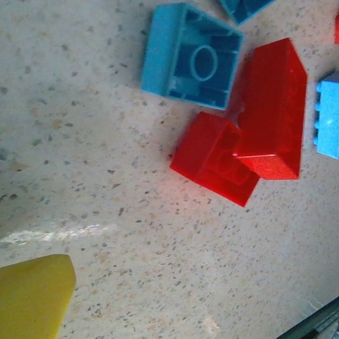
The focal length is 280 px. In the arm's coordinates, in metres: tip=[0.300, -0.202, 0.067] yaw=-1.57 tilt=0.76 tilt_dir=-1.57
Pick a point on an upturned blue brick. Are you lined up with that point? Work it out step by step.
Upturned blue brick: at (190, 56)
Spot straight below the gripper: (128, 203)
Offset right in the picture ≈ 0.023 m
Offset up in the picture ≈ 0.064 m
Picture right, in the arm's axes = (cos(yaw), sin(yaw)) = (cos(-1.57), sin(-1.57)) = (0.001, -1.000)
Picture up, in the arm's axes = (-sin(yaw), cos(yaw)) = (1.000, 0.001)
Move = offset right × picture right + offset up × picture up = 0.023 × (0.001, -1.000) + 0.064 × (1.000, 0.001) = (0.064, -0.023) m
Goal = tip + move = (0.300, -0.202) + (0.064, -0.023) = (0.364, -0.225) m
Distance to move = √(0.064² + (-0.023)²) = 0.068 m
Lined up (within 0.02 m)? 0.068 ≥ 0.02, so no
